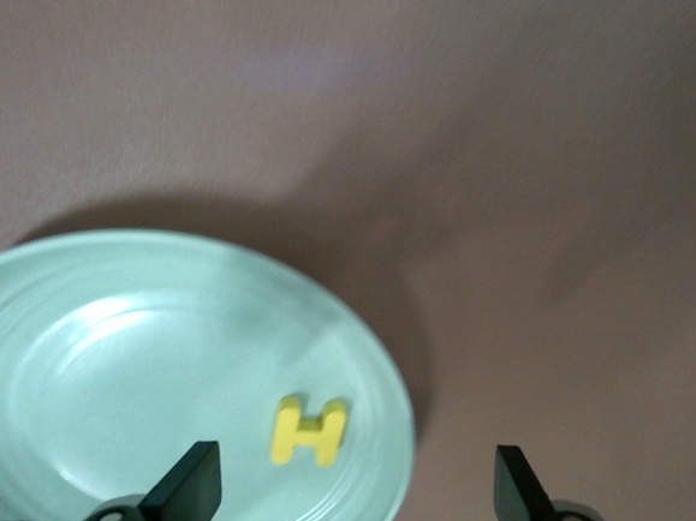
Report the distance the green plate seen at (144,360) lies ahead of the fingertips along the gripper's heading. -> Measured along the approach axis, the fingertips are short of the green plate seen at (144,360) by 0.028 metres.
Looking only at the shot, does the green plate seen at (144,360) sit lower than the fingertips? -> No.
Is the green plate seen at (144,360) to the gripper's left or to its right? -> Relative to my fingers, the green plate seen at (144,360) is on my left.
